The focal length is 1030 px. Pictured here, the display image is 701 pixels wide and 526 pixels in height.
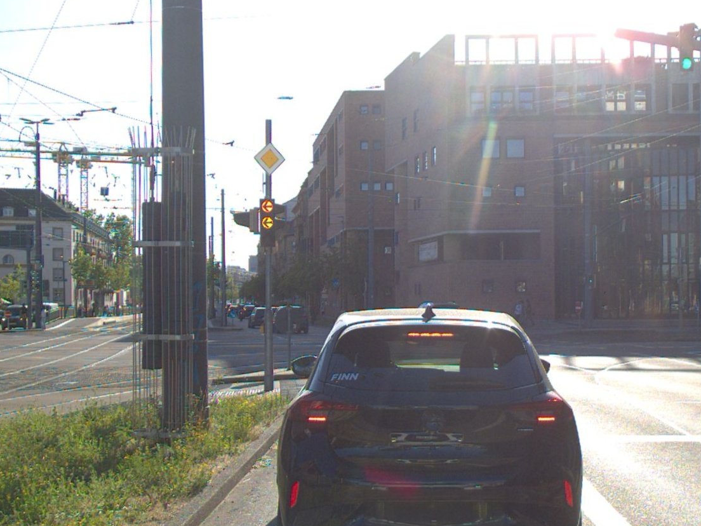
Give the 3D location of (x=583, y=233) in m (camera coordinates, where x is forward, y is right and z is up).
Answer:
(73.03, 16.81, 2.05)

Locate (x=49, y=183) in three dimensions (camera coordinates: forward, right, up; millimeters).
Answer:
(43876, -12362, 3116)

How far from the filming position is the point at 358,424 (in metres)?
5.30

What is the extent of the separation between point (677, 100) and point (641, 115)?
5.38m

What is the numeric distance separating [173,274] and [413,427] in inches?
225

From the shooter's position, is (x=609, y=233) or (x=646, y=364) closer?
(x=646, y=364)

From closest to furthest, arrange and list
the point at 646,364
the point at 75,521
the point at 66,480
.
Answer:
the point at 75,521
the point at 66,480
the point at 646,364

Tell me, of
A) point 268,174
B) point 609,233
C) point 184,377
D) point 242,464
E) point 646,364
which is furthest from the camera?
point 609,233

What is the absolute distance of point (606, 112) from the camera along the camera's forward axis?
7375cm

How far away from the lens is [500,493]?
524 cm

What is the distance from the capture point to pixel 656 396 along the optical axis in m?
16.5

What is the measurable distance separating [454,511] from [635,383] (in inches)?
586

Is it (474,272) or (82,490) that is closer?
(82,490)

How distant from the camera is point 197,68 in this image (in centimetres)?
1110

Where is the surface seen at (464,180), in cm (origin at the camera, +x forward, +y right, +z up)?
(7457, 831, 577)

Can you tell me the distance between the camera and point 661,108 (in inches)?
2929

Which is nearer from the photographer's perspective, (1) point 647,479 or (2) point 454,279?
(1) point 647,479

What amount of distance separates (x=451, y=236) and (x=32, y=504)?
69.5 metres

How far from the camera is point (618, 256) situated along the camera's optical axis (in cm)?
7157

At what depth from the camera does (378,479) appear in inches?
208

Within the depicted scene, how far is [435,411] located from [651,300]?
68441 mm

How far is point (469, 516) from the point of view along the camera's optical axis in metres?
5.39

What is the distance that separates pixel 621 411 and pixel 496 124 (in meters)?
62.0
